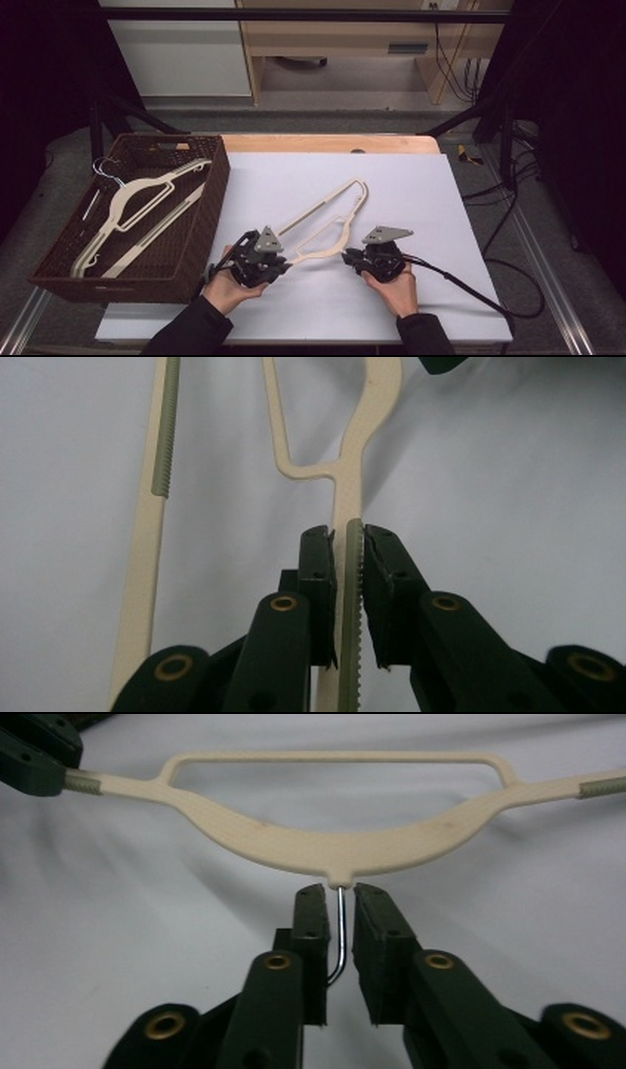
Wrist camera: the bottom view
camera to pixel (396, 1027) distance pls Close to 0.113 m.
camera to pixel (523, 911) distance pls Close to 0.128 m.
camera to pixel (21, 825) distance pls Close to 0.216 m.
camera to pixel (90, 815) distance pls Close to 0.210 m.
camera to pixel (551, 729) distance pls Close to 0.184 m.
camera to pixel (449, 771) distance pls Close to 0.179 m.
